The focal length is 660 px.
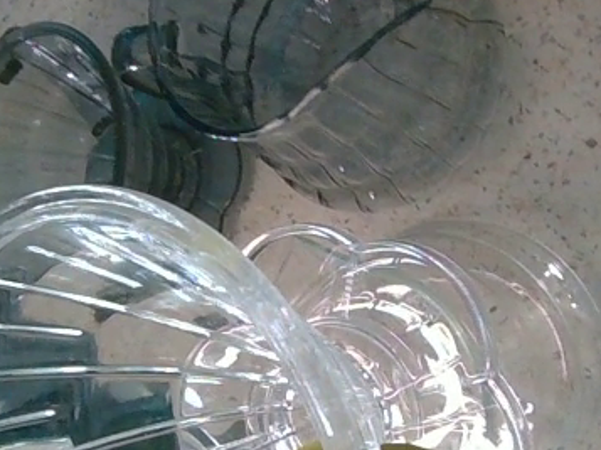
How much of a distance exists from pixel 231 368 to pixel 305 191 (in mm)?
114

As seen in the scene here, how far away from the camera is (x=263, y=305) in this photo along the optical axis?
0.089 metres

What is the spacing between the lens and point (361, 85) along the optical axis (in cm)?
18.7

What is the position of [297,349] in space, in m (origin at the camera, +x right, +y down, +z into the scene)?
(0.000, 0.016, 0.087)

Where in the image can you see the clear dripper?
(111, 396)

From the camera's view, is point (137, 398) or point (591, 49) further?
point (591, 49)

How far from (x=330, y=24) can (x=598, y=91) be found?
116 mm

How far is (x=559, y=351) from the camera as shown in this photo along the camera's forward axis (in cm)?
23.0

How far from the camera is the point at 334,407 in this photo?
0.283ft

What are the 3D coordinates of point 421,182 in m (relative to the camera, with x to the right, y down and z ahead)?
(0.045, -0.015, 0.240)

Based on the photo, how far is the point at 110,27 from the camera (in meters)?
0.368

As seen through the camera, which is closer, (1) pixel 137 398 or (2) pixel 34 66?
(1) pixel 137 398

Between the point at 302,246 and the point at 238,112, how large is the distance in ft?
0.221

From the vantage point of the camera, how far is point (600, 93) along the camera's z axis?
22.5 centimetres

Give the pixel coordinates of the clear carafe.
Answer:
(463, 346)

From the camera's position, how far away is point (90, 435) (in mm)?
158

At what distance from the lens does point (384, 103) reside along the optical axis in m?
0.200

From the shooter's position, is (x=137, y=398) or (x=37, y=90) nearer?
(x=137, y=398)
